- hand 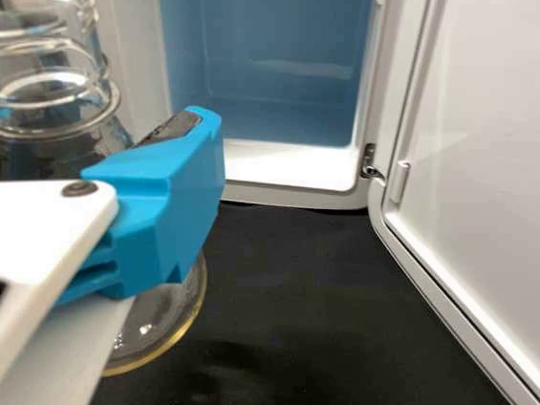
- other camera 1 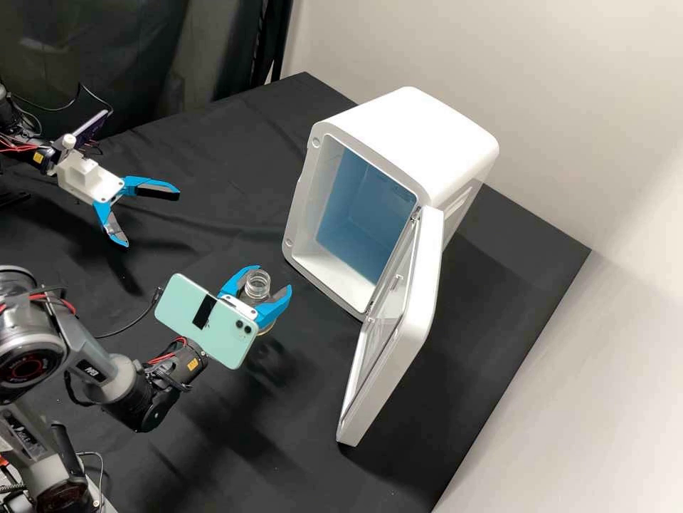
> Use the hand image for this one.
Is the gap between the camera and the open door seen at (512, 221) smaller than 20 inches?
yes
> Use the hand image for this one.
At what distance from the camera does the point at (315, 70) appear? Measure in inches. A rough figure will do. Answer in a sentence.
It's about 21 inches away.
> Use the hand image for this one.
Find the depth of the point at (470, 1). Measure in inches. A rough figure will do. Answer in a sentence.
That's 9 inches.
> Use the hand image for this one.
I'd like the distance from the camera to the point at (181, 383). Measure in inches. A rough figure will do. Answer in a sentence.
The depth is 10 inches.
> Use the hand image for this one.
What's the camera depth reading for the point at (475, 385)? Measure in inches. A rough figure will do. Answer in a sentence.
The point at (475, 385) sits about 10 inches away.
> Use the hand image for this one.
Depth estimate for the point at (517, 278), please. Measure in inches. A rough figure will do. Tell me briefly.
Roughly 9 inches.
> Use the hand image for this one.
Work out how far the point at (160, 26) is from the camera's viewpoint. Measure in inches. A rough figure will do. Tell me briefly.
Around 16 inches.
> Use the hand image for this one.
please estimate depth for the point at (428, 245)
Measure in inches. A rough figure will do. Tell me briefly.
Approximately 12 inches.
